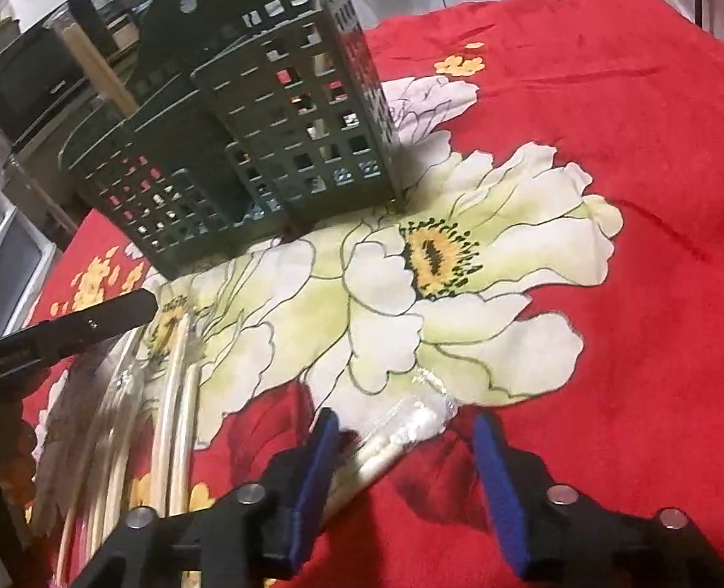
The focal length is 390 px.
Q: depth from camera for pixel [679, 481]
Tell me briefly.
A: Depth: 7.2 centimeters.
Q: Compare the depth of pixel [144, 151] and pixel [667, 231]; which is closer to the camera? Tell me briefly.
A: Closer: pixel [667, 231]
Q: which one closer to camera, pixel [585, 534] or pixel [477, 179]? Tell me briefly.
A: Closer: pixel [585, 534]
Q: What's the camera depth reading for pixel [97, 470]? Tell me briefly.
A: Pixel [97, 470] sits about 16.5 centimeters away.
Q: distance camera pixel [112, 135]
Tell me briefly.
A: 15.6 centimeters, roughly.
